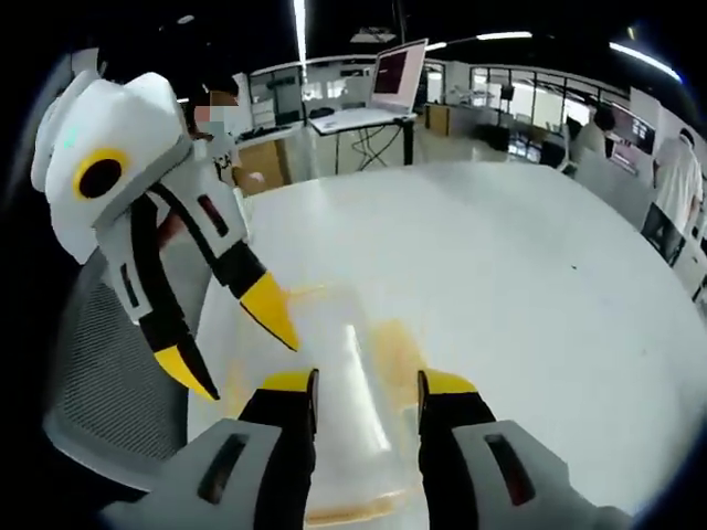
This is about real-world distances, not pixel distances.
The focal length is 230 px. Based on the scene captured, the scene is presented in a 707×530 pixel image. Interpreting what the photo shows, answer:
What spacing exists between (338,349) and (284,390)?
15.7 cm

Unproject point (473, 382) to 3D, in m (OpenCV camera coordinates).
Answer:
(0.109, 0.112, 0.192)

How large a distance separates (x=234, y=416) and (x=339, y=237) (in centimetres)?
30.1

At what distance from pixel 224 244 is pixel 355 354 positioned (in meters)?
0.171

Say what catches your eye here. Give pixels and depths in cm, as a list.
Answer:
- distant laptop screen (400, 69): 50.8 cm

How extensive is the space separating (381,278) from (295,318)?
121 mm

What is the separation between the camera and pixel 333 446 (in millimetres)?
160

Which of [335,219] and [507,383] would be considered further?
[335,219]

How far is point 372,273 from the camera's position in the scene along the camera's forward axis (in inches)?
12.39

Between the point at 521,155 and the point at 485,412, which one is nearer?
the point at 485,412

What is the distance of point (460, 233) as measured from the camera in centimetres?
36.9

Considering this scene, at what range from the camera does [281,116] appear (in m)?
4.086

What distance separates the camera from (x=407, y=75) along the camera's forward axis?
0.488m

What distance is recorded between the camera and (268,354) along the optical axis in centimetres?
23.2

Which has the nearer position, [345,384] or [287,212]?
[345,384]

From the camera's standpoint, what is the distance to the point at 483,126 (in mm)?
3758

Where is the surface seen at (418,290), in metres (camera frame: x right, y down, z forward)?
(0.070, 0.028, 0.286)

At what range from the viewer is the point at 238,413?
0.179 meters
